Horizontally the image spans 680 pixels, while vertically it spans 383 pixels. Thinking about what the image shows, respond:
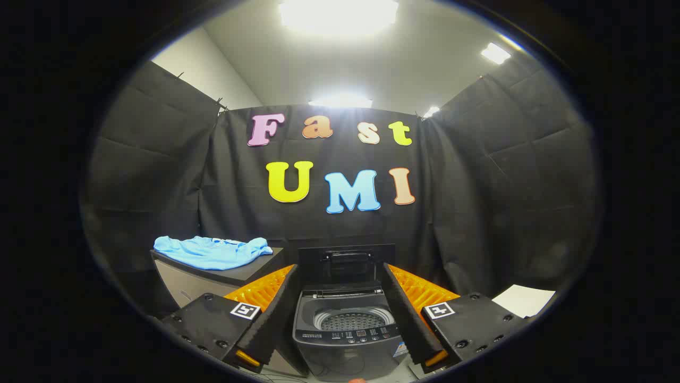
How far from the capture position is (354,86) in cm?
222.4

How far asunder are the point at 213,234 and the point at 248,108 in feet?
3.92

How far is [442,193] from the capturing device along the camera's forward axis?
3.538ft

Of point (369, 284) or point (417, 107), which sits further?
point (417, 107)

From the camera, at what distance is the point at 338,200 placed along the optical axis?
3.730 feet

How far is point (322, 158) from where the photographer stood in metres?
1.19

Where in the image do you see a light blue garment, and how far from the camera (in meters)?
[212,251], 0.377 meters

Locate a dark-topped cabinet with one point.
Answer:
[234, 276]

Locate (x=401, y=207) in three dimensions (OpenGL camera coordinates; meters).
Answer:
(0.400, -0.067, -1.168)

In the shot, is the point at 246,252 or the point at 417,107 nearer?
the point at 246,252

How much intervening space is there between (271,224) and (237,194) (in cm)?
33.9

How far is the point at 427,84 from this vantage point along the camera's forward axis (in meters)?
1.94

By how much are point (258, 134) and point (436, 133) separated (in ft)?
4.63

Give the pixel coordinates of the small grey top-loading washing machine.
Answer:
[348,335]

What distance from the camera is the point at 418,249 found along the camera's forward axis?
114.6 centimetres

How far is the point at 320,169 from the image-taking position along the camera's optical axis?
3.858 feet

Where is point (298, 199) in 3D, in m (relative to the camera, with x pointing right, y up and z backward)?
(-0.306, -0.007, -1.122)

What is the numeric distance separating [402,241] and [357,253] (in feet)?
2.16

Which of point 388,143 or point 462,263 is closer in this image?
point 462,263

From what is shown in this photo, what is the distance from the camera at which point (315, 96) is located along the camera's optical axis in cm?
245.3
